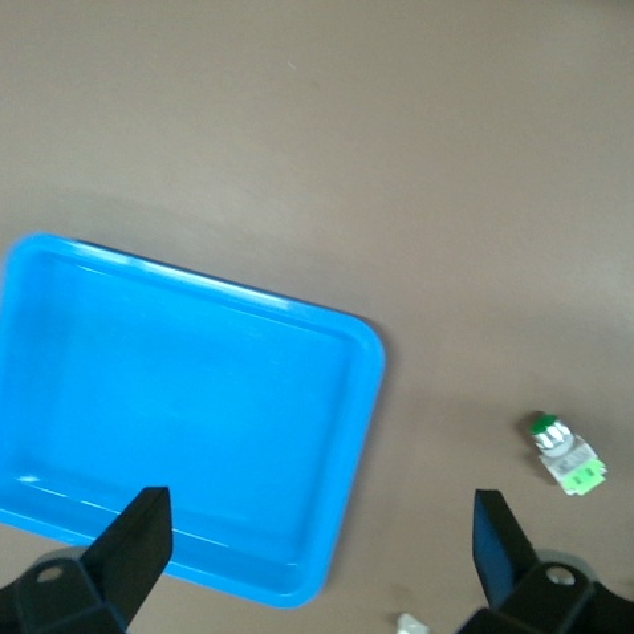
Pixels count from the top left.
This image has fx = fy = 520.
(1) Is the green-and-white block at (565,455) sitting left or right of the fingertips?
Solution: I'm going with right.
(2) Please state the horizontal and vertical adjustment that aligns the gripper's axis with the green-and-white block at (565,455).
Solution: It's 17.9 cm right and 6.5 cm down in the gripper's frame.
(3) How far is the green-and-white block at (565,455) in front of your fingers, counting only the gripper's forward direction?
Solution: 24.2 cm along the approach axis.
